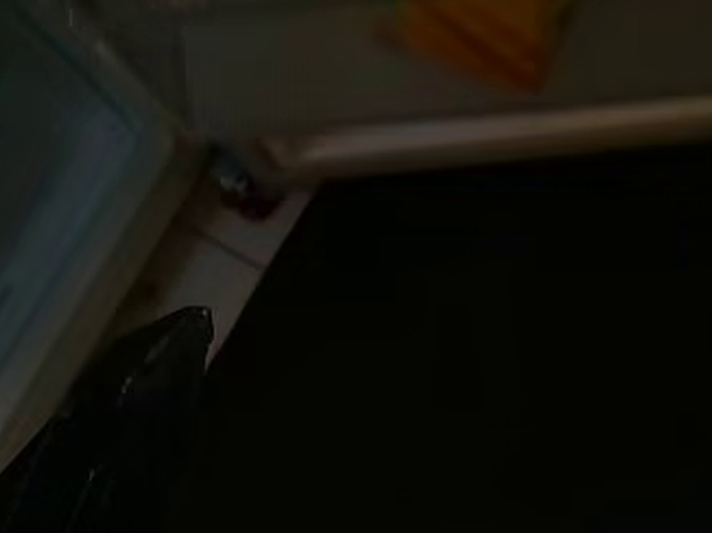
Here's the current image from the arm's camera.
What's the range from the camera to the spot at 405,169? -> 41.7 centimeters, roughly.
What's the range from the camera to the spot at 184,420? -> 9.8 centimeters, roughly.
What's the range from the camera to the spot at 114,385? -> 8.4 centimeters, roughly.
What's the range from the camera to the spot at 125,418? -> 8.1 centimeters, roughly.
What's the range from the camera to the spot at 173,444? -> 9.4 centimeters, roughly.
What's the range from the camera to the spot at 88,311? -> 44.0 centimeters, roughly.
